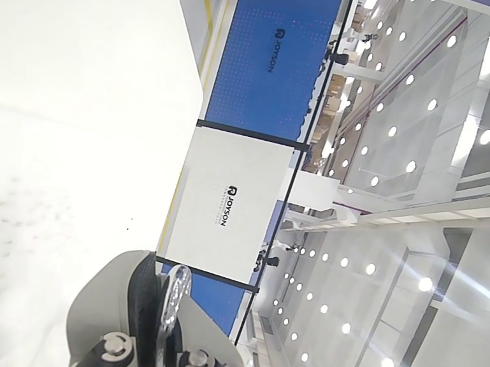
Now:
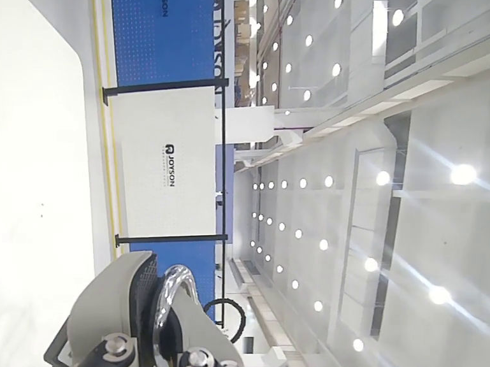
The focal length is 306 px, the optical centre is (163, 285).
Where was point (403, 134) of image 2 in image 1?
[458, 248]
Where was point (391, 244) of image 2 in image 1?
[414, 351]
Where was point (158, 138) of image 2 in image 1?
[225, 177]
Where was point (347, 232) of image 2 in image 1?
[373, 325]
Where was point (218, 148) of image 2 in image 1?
[278, 204]
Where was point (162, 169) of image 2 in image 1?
[218, 207]
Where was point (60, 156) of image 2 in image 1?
[158, 179]
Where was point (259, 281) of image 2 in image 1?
[270, 341]
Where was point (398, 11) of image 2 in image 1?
[488, 131]
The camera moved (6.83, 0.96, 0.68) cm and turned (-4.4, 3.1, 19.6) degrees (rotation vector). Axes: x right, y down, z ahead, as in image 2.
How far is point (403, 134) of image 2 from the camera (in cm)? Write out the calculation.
Match in image 1: (458, 248)
Lens distortion: too large to triangulate
Depth ≈ 728.0 cm
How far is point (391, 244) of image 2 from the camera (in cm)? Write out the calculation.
Match in image 1: (414, 351)
Lens distortion: too large to triangulate
Depth ≈ 769.2 cm
